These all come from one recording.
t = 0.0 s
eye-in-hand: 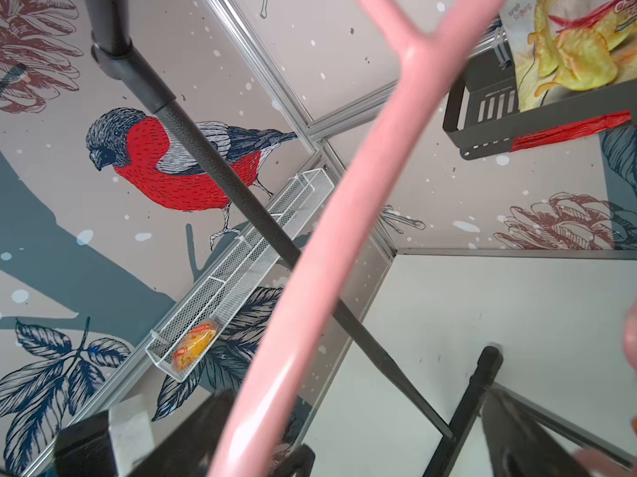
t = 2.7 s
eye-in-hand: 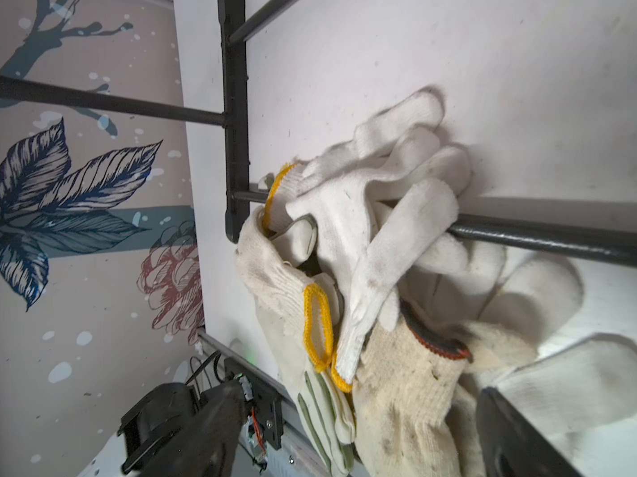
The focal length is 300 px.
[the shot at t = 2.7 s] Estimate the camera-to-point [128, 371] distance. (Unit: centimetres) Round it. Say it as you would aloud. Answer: Sixty-nine centimetres.
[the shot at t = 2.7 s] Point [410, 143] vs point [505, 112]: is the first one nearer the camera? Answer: No.
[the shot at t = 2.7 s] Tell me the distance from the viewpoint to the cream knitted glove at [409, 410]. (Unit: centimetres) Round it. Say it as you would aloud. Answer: Seventeen centimetres.
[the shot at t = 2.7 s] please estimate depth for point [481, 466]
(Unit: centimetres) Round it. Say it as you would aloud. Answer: Sixteen centimetres.
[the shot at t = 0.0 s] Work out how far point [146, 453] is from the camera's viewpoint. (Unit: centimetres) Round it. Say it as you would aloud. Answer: Twenty-one centimetres.
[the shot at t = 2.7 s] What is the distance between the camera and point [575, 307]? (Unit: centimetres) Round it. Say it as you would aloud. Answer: Thirteen centimetres.
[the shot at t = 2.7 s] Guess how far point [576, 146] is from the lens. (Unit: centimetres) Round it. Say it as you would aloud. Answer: Twelve centimetres.
